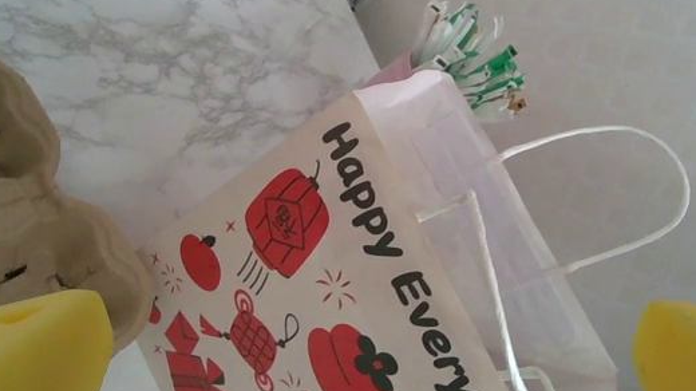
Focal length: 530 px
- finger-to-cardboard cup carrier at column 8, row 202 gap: 29.2 cm.
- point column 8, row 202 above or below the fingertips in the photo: Above.
